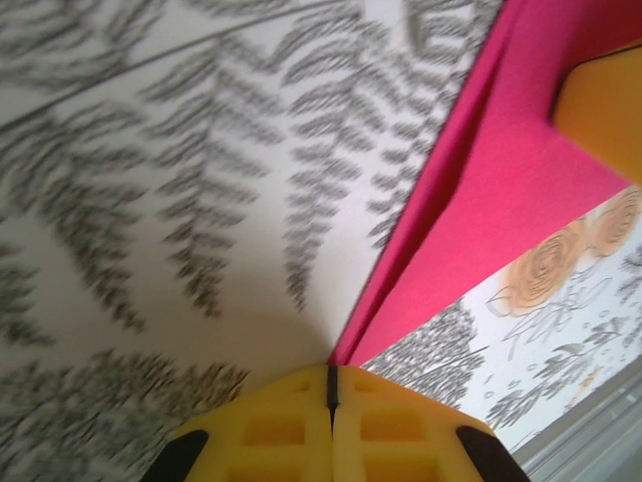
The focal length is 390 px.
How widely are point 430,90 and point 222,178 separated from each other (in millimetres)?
44

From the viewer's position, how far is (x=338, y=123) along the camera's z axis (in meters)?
0.068

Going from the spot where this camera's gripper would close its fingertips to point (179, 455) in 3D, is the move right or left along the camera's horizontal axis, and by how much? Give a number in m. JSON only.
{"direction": "left", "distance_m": 0.023}

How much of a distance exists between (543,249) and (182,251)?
0.357 ft

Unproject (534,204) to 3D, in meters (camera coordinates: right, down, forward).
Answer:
(0.058, -0.010, 0.108)

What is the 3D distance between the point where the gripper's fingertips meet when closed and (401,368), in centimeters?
2.5

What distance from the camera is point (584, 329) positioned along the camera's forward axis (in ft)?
0.552

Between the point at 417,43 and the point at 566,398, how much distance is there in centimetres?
19.8

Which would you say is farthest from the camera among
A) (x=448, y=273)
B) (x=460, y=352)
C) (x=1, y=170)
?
(x=460, y=352)

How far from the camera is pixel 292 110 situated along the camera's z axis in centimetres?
6.3

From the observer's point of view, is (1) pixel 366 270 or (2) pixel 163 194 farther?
(1) pixel 366 270

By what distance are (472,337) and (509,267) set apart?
0.025m

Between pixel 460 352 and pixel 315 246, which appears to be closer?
pixel 315 246

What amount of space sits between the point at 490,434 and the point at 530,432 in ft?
0.518

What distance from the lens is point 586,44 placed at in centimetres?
9.0

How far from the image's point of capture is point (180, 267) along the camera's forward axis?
0.212ft

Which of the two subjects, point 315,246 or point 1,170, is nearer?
point 1,170

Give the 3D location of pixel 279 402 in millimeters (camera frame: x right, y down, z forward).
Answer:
(-8, 30, 73)

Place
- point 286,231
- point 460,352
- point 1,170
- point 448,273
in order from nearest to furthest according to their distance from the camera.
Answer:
point 1,170 → point 286,231 → point 448,273 → point 460,352

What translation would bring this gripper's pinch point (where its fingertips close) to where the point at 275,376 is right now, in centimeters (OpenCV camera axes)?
(-1.3, -0.5, -0.8)

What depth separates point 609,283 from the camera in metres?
0.162

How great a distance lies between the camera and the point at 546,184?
0.350 feet

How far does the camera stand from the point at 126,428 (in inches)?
2.82

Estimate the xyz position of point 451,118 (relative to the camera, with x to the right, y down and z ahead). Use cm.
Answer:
(2.7, -2.5, 8.1)

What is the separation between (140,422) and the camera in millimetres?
73

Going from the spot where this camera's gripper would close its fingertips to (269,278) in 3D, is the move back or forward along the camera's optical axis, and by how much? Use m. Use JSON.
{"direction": "back", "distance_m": 0.019}
